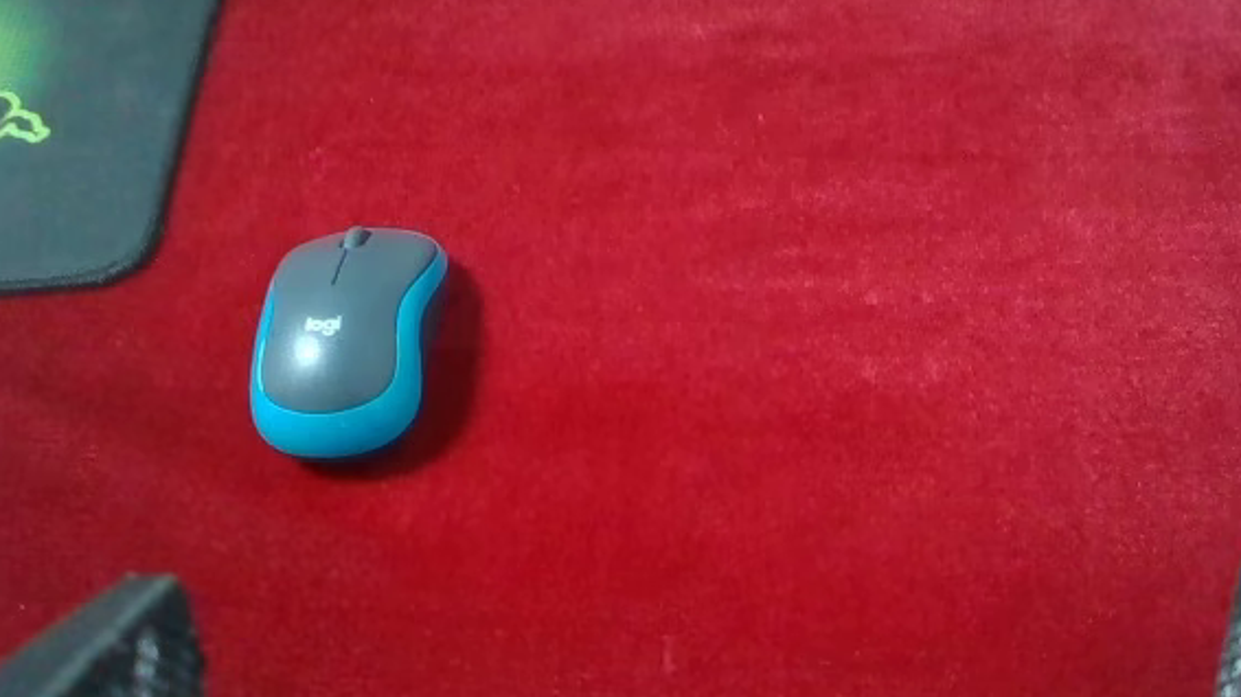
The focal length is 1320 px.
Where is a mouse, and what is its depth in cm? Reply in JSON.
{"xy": [349, 299], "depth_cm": 42.5}
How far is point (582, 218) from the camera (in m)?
0.49
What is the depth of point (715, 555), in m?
0.40
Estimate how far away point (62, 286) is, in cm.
49.1
